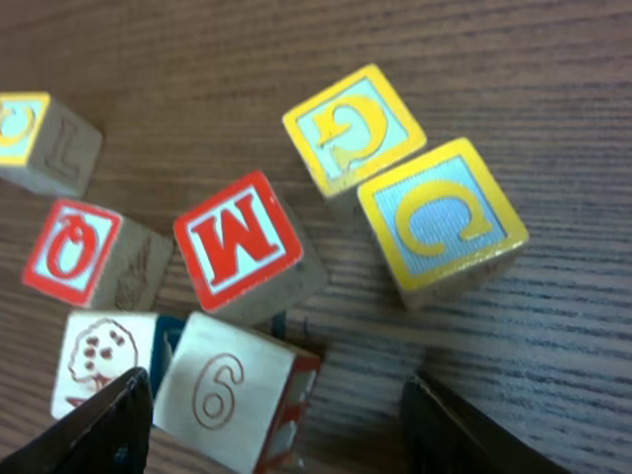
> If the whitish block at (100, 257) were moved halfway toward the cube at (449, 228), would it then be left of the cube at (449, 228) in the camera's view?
yes
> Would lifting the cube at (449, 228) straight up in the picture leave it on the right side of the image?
yes
